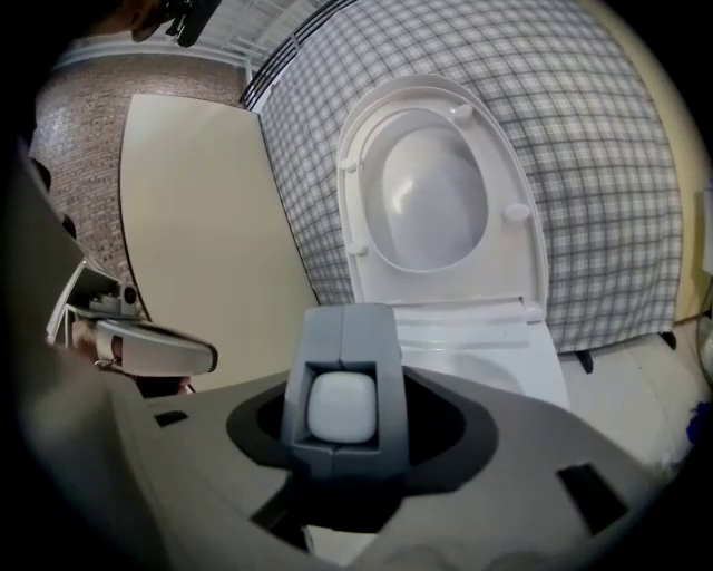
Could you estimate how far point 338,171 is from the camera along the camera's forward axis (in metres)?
0.337

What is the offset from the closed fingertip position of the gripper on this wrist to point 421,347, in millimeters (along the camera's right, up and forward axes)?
(118, -58, 173)

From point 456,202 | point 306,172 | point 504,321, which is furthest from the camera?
point 306,172

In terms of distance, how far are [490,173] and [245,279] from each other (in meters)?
1.000

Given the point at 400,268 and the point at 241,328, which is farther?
the point at 241,328

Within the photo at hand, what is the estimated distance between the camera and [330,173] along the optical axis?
0.651 m

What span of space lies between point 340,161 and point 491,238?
0.344 m

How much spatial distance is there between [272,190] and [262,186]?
2.69 inches

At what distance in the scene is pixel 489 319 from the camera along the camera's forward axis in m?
0.238

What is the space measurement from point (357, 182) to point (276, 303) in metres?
0.822

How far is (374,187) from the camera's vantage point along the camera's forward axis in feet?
1.149

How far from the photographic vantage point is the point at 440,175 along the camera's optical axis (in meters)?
0.280

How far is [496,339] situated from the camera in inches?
8.28

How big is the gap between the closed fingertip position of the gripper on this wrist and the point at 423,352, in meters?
0.220

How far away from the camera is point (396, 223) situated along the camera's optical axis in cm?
36.0

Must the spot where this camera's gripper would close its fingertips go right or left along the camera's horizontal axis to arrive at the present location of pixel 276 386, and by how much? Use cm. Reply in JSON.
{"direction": "left", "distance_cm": 2.9}

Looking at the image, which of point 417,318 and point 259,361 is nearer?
point 417,318

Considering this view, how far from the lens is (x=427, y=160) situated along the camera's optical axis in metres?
0.284

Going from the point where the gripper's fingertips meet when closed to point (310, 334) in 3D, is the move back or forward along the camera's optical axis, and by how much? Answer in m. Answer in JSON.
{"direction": "back", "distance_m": 0.028}

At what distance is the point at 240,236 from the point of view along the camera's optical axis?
763mm

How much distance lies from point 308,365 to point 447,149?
1.325 feet

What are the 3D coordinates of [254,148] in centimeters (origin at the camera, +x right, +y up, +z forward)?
(-65.7, 85.6, 78.2)

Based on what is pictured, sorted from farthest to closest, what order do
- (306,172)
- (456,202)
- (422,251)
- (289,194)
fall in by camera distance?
1. (289,194)
2. (306,172)
3. (422,251)
4. (456,202)

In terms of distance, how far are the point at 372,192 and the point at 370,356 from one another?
368 mm

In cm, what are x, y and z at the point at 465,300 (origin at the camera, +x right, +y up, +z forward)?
(19.3, -2.8, 27.7)

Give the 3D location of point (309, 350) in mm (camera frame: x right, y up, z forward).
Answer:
(-23, -30, 72)

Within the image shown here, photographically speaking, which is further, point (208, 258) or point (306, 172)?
point (306, 172)
